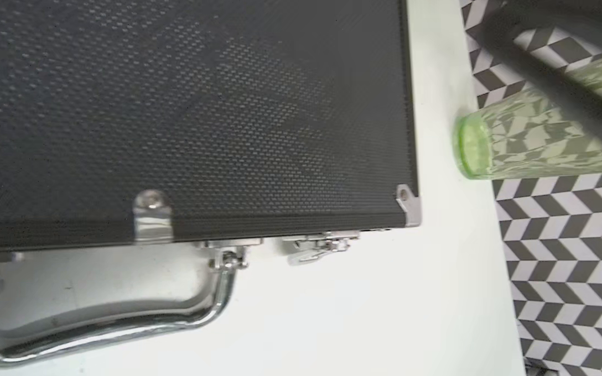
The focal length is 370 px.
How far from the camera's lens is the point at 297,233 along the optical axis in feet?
0.524

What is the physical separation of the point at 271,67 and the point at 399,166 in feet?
0.316

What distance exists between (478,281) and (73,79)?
1.424 ft

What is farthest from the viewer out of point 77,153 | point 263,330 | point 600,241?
point 600,241

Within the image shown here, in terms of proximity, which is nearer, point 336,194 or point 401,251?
point 336,194

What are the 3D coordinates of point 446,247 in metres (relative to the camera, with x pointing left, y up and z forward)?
(-0.140, -0.056, 0.385)

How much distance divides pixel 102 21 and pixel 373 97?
13.8cm

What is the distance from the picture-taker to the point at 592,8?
4.36 inches

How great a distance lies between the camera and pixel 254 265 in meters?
0.217

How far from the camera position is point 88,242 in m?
0.103

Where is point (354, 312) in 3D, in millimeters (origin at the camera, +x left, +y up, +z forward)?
(-38, -86, 276)

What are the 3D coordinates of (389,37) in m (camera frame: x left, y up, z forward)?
(-0.049, 0.080, 0.222)

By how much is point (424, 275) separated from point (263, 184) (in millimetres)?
249

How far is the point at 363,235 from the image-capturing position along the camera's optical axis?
0.961 ft

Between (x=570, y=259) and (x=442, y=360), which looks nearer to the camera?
(x=442, y=360)

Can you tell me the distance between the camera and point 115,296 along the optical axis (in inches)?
6.26

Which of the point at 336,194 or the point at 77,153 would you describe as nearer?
the point at 77,153

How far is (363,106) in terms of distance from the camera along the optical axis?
200 millimetres

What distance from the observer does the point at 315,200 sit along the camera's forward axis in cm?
16.8

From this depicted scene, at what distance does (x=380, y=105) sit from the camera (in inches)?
8.29

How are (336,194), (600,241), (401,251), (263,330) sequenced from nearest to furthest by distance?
(336,194) < (263,330) < (401,251) < (600,241)

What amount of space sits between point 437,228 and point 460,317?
0.089 metres

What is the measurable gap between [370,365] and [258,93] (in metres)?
0.218
